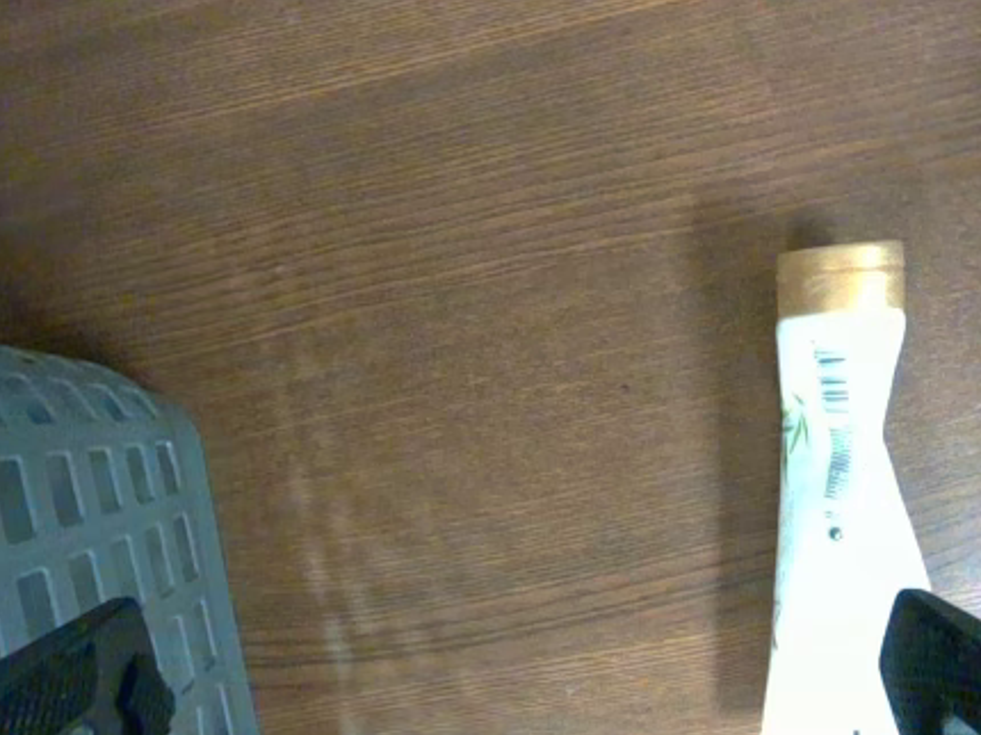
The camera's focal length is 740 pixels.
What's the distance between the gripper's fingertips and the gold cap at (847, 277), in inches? 9.6in.
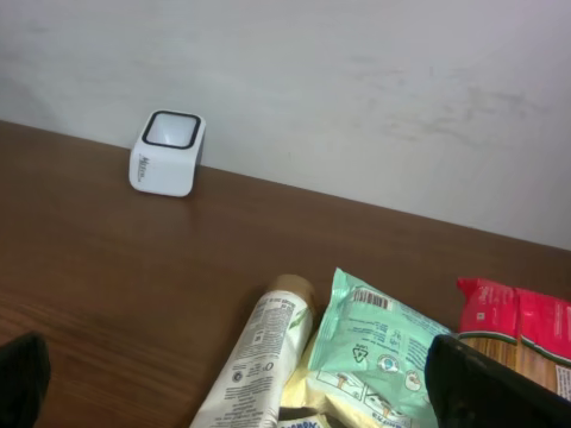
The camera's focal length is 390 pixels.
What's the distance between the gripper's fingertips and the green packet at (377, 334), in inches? 7.4in.
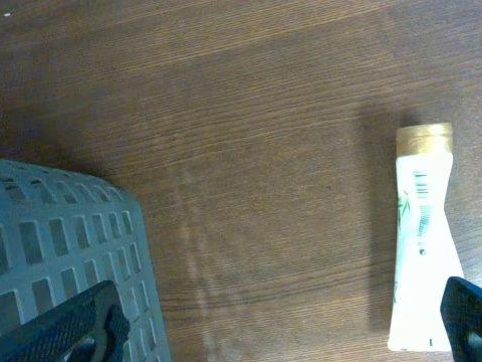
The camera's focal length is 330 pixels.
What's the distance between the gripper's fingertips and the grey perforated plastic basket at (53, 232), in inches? 7.6in.
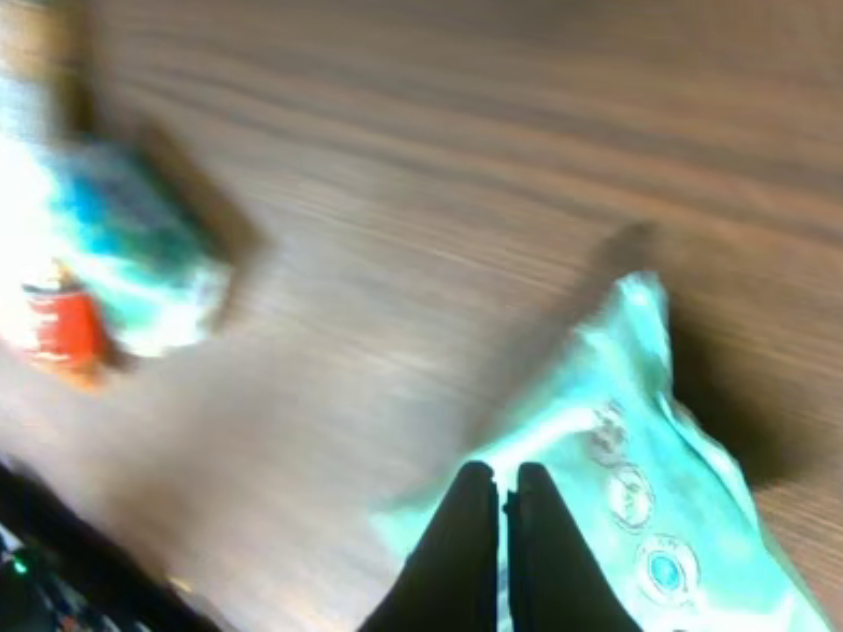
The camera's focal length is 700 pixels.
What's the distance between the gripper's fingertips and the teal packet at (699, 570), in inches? 2.7in.
